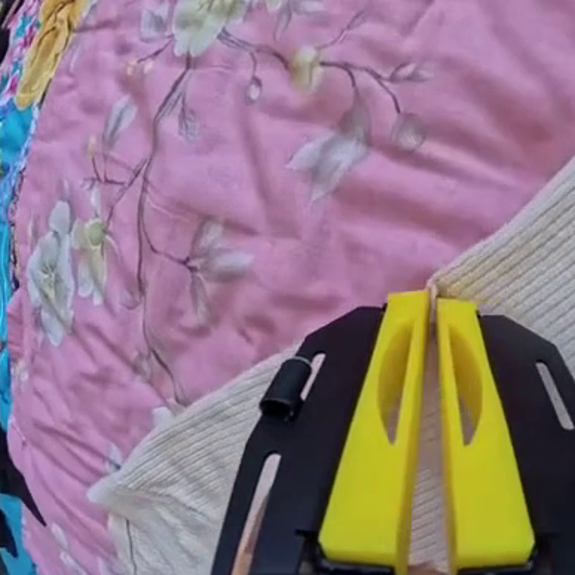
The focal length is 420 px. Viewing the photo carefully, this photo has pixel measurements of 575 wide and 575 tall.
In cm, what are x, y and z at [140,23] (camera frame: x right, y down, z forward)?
(-15.3, -23.4, 34.5)

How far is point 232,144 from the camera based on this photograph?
0.870 ft

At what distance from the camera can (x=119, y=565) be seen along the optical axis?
1.358 feet

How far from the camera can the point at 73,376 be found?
0.39 metres

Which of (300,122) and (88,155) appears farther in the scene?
(88,155)

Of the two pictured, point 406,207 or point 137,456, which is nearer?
point 406,207

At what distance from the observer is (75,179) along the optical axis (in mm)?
388

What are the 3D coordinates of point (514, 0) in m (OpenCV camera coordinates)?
(0.103, -0.151, 0.163)

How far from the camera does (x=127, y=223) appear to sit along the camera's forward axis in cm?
32.9

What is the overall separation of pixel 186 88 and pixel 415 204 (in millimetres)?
198

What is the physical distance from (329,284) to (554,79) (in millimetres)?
154

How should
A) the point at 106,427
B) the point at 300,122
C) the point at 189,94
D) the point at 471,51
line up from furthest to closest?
the point at 106,427
the point at 189,94
the point at 300,122
the point at 471,51

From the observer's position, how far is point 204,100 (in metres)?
0.28

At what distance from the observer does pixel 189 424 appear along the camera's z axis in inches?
11.30

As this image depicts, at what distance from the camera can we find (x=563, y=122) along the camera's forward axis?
14.9 centimetres

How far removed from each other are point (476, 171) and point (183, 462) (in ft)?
0.90

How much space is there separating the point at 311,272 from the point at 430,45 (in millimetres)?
138

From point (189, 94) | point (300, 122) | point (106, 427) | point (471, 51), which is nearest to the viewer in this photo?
point (471, 51)

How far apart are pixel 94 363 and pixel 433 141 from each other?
331 millimetres

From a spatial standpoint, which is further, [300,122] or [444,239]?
[300,122]

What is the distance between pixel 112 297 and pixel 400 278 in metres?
0.25

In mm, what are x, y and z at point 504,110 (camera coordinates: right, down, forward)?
(96, -85, 167)

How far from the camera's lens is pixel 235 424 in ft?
0.85
